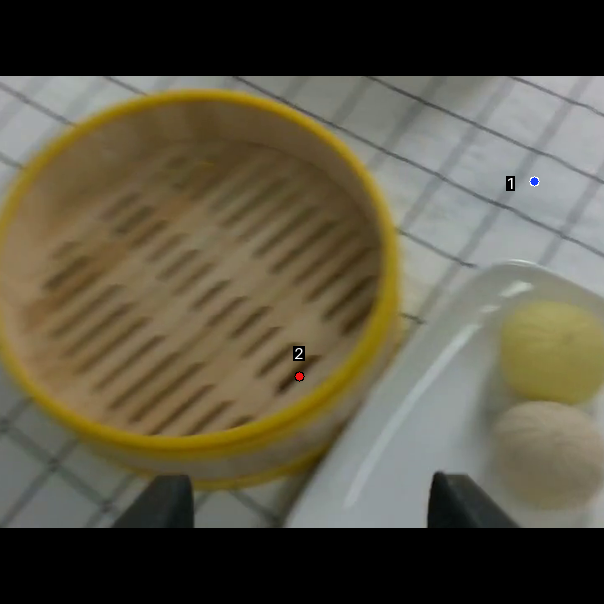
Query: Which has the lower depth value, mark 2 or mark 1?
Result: mark 2
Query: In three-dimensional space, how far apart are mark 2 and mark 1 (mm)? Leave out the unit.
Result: 205
